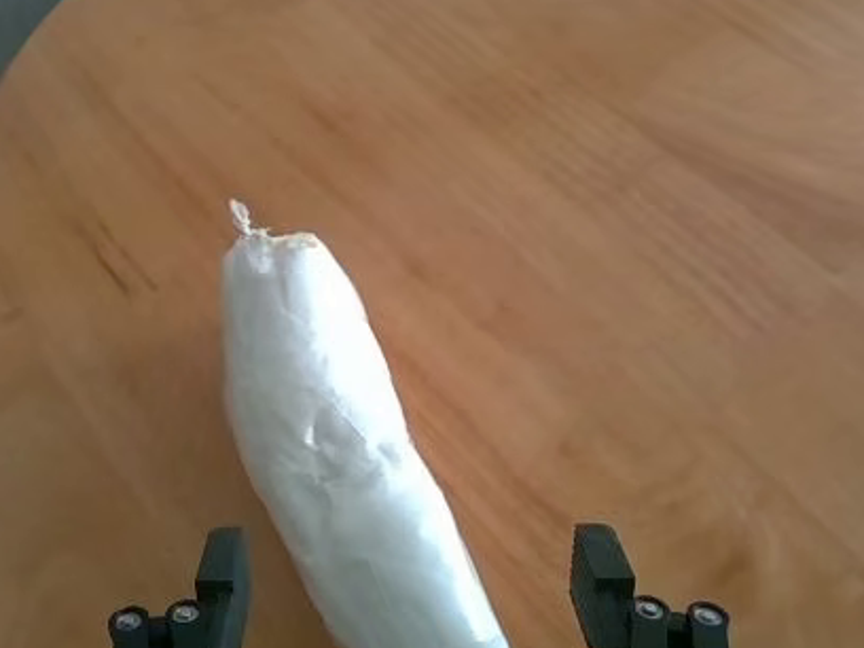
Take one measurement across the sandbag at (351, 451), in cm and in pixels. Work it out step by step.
Physical size ≈ 4.2 cm
Opposite edges: (257, 492), (406, 428)
Size in pixels = √((406 - 257)² + (492 - 428)²) = 162 px
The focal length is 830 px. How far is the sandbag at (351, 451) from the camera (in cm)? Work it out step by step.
Depth = focal length · physical size / size in pixels = 830 · 4.2 / 162 = 21.5 cm
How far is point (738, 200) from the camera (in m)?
0.299
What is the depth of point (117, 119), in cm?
33.6
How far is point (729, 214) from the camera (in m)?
0.296
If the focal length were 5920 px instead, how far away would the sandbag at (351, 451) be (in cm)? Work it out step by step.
Depth = focal length · physical size / size in pixels = 5920 · 4.2 / 162 = 153.5 cm
